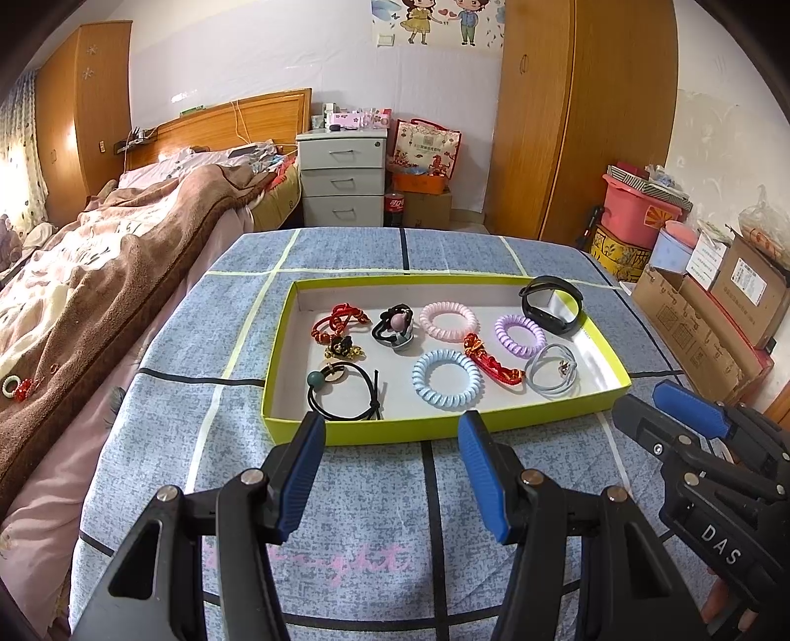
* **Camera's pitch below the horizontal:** 40°
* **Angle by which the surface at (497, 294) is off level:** 76°
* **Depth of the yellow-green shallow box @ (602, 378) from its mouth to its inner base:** 0.03 m
